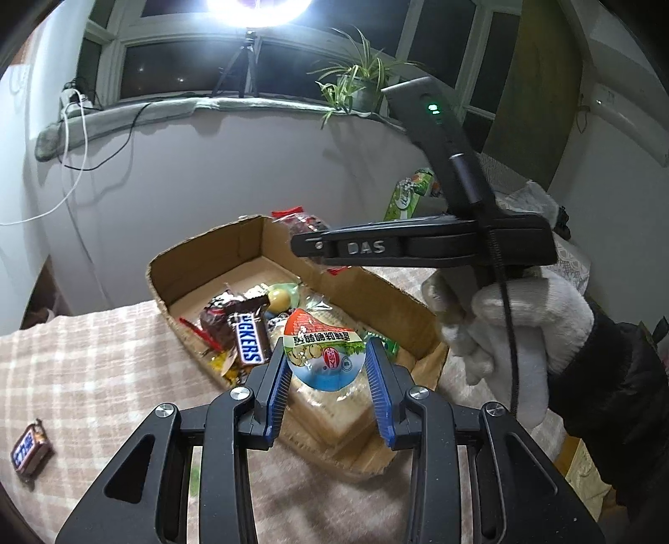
From the camera, how far is pixel [277, 452]?

16.4 centimetres

Would you say pixel [494, 273] is behind pixel [358, 174], depth-wise, from the camera's view? Reply YES or NO.

NO

From where the camera stands, is pixel [305, 401] or pixel [436, 164] closer?

pixel [436, 164]

